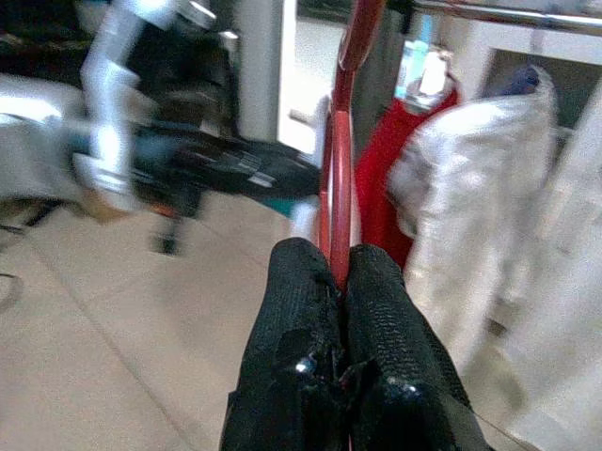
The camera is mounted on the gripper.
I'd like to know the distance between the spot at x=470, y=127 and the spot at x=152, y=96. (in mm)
approx 374 mm
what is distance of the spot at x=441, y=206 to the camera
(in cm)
The camera is 45.8 cm from the spot at x=441, y=206.
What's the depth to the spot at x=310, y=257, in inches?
That's 3.3 in.
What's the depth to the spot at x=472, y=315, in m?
I'd say 0.628 m.
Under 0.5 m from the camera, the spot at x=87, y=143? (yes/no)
yes
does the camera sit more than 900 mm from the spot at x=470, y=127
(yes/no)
no
